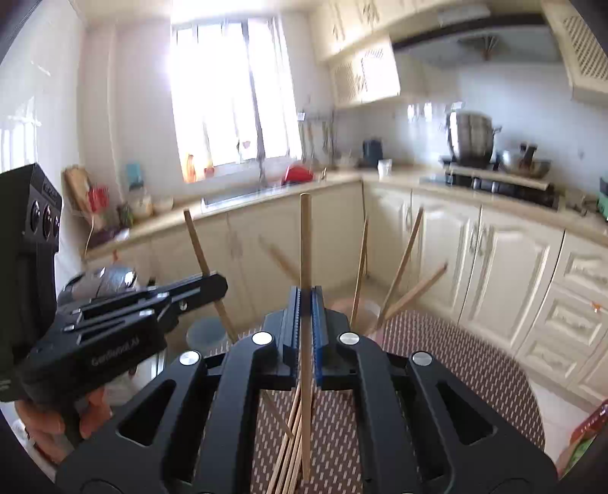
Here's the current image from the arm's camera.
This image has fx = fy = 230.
1. In this picture, how far from the camera is the spot at pixel column 384, row 59? I need it in meters. No need to be exact. Number only.
1.2
2. How far away from the viewer does the brown dotted mat at pixel column 456, row 361 sit? I need it in meters. No need to be exact. Number only.
0.3
3. How far does the camera sit from the spot at pixel column 175, row 160? I need it in meters. No need to be exact. Number only.
1.4
